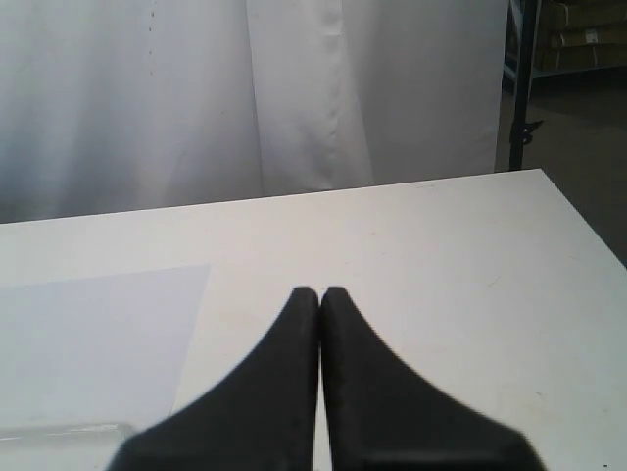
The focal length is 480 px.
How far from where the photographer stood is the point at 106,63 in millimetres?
752

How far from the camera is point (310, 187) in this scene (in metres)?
0.836

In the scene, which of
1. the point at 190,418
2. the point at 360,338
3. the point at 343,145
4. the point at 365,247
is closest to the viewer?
the point at 190,418

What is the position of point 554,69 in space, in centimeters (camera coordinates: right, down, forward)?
(159.9, -96.5, 321.5)

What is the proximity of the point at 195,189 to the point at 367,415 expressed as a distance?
0.809m

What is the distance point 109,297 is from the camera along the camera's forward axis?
519 mm

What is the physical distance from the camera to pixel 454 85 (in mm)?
877

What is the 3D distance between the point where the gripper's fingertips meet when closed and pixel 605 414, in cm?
33.0

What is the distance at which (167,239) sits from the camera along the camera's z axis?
0.608 metres

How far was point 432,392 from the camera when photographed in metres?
0.070

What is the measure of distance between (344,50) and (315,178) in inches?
8.29

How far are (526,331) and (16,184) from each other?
817 mm

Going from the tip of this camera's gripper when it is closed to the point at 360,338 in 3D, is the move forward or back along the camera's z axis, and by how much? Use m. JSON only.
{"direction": "back", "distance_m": 0.030}

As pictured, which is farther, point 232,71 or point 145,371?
point 232,71

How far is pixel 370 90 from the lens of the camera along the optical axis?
0.812 m

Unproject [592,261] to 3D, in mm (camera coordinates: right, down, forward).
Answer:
(285, 47, 497)

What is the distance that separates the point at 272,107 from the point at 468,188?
33.1cm

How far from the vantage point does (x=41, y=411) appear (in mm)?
400

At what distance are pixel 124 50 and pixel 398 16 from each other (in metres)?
0.432

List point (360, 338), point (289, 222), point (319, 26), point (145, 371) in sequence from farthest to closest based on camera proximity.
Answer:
point (319, 26), point (289, 222), point (145, 371), point (360, 338)

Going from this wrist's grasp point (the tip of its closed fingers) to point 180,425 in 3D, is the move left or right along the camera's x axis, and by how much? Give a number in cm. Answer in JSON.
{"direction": "left", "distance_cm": 1.8}

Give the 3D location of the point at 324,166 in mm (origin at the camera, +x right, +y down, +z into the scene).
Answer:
(21, -84, 816)

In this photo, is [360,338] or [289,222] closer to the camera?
[360,338]

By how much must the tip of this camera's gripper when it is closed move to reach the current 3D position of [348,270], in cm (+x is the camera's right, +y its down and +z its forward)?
(3.7, 2.5, 39.9)

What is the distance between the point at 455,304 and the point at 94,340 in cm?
34.6

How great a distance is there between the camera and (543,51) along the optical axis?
3.169 m
